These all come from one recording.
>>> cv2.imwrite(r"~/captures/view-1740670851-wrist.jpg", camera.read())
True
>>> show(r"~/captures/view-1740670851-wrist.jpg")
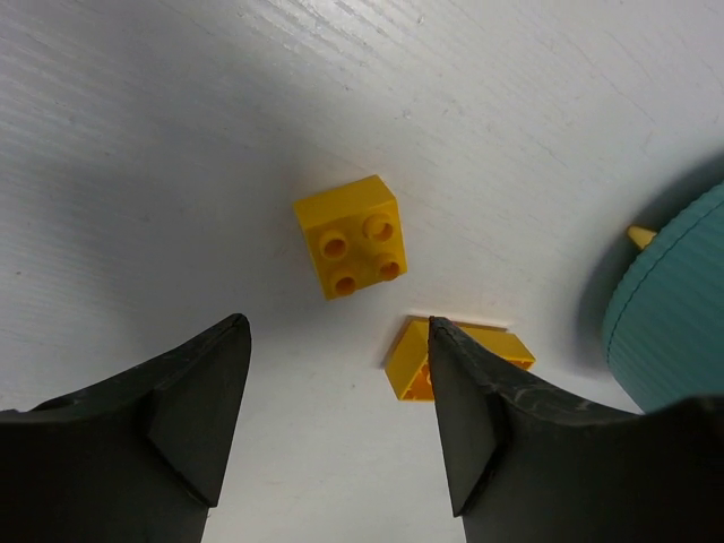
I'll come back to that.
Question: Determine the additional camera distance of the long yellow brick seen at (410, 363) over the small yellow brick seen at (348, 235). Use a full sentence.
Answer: From the camera, the long yellow brick seen at (410, 363) is more distant than the small yellow brick seen at (348, 235) by 0.049 m.

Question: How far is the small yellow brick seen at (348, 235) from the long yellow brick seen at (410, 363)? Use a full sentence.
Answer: As the crow flies, the small yellow brick seen at (348, 235) to the long yellow brick seen at (410, 363) is 0.075 m.

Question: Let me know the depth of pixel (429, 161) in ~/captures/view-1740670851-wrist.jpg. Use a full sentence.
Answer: The distance from the camera to pixel (429, 161) in ~/captures/view-1740670851-wrist.jpg comes out to 0.158 m.

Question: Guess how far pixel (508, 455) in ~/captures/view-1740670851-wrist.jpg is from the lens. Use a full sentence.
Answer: The distance from the camera to pixel (508, 455) in ~/captures/view-1740670851-wrist.jpg is 0.071 m.

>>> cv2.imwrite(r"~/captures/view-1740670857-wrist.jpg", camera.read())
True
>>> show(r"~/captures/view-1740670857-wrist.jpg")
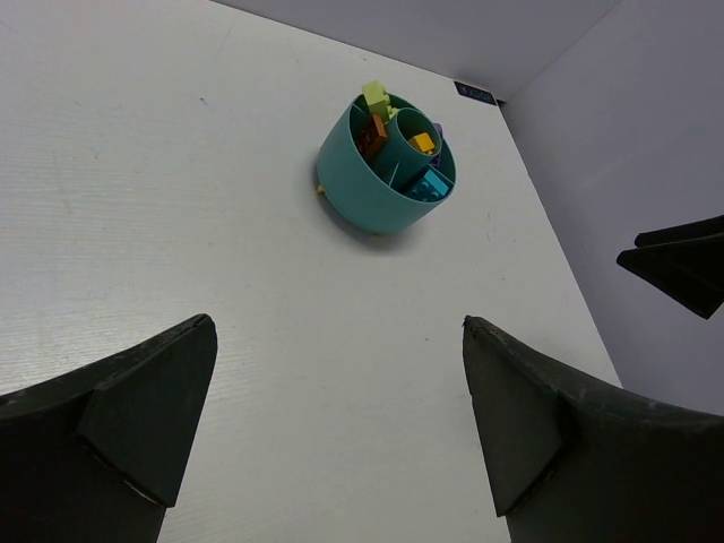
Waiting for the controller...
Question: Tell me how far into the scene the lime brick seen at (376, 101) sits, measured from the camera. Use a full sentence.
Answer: From the viewpoint of this photo, the lime brick seen at (376, 101) is 0.465 m away.

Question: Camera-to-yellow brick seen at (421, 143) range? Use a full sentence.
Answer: The distance from the camera to the yellow brick seen at (421, 143) is 0.478 m.

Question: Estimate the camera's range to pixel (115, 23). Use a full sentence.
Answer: The z-distance from the camera to pixel (115, 23) is 0.475 m.

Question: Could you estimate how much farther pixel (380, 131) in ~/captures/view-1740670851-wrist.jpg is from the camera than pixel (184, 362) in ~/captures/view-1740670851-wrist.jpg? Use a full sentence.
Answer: The depth of pixel (380, 131) in ~/captures/view-1740670851-wrist.jpg exceeds that of pixel (184, 362) in ~/captures/view-1740670851-wrist.jpg by 0.047 m.

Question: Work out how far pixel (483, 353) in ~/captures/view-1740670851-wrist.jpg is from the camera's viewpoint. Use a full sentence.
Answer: The range from the camera to pixel (483, 353) in ~/captures/view-1740670851-wrist.jpg is 0.106 m.

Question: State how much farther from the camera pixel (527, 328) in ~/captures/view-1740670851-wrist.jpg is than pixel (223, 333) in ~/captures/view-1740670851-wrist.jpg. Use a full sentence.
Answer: The distance from the camera to pixel (527, 328) in ~/captures/view-1740670851-wrist.jpg minus the distance to pixel (223, 333) in ~/captures/view-1740670851-wrist.jpg comes out to 0.108 m.

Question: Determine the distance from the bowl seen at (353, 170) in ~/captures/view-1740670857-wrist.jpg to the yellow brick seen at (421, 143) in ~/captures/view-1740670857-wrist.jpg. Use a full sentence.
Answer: The direct distance between the bowl seen at (353, 170) in ~/captures/view-1740670857-wrist.jpg and the yellow brick seen at (421, 143) in ~/captures/view-1740670857-wrist.jpg works out to 0.081 m.

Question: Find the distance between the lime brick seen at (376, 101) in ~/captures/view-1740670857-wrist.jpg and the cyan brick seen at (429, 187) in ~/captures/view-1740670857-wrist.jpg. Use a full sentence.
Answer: The Euclidean distance from the lime brick seen at (376, 101) in ~/captures/view-1740670857-wrist.jpg to the cyan brick seen at (429, 187) in ~/captures/view-1740670857-wrist.jpg measures 0.109 m.

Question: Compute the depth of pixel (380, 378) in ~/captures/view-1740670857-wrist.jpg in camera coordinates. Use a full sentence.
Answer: Along the camera's viewing axis, pixel (380, 378) in ~/captures/view-1740670857-wrist.jpg is 0.468 m out.

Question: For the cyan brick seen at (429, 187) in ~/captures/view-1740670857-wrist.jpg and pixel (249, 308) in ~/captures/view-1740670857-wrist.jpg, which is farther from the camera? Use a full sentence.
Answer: Between the cyan brick seen at (429, 187) in ~/captures/view-1740670857-wrist.jpg and pixel (249, 308) in ~/captures/view-1740670857-wrist.jpg, the greater distance from the camera belongs to the cyan brick seen at (429, 187) in ~/captures/view-1740670857-wrist.jpg.

